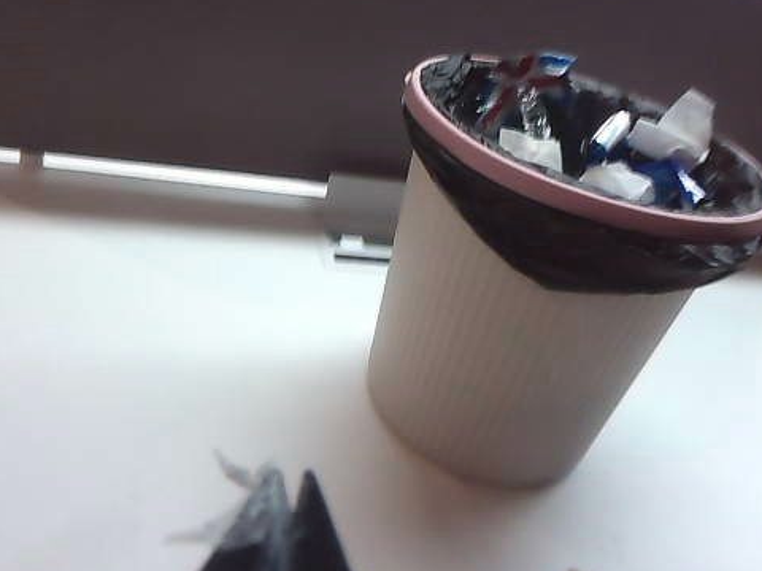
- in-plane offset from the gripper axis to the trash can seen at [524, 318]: right 0.107 m, then down 0.198 m
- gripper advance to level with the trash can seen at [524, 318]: 0.297 m
